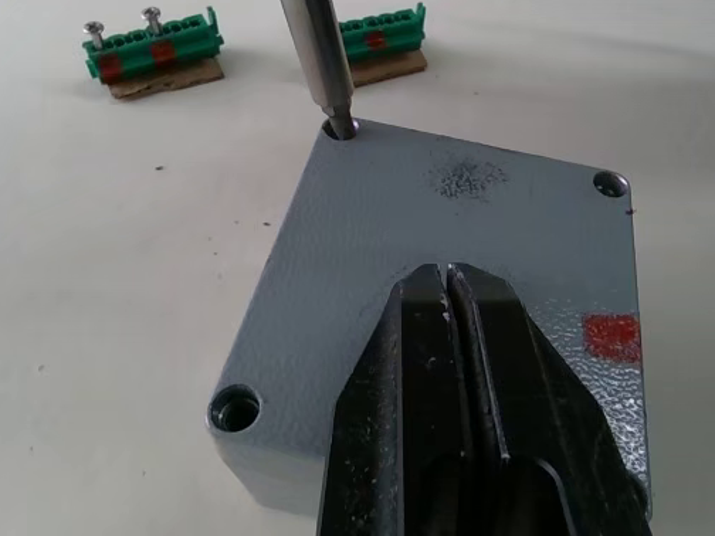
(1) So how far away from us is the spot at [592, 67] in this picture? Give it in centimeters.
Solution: 23.1 cm from the camera.
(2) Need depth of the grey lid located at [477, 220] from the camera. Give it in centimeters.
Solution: 11.2 cm.
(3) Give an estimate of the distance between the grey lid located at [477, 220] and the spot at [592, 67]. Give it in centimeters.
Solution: ~16.1 cm
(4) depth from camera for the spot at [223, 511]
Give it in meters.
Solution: Approximately 0.136 m.
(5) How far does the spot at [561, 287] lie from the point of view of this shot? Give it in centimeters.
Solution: 10.8 cm, roughly.
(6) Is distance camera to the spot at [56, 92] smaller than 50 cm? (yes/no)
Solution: Yes.
